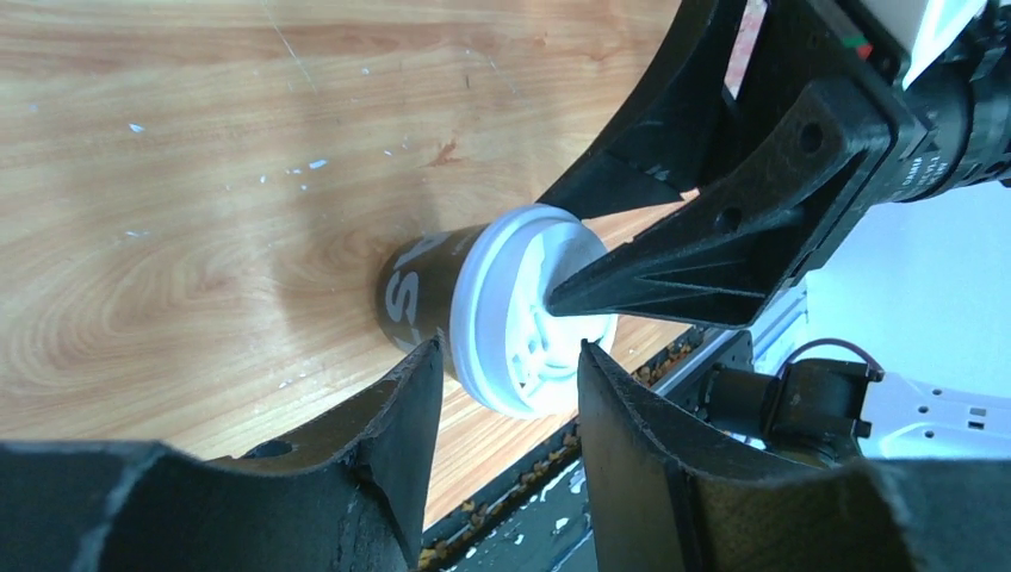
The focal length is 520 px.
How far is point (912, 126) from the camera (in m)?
0.12
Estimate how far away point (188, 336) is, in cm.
21.0
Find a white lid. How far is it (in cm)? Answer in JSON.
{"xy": [514, 344], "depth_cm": 18.7}
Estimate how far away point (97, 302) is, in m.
0.19
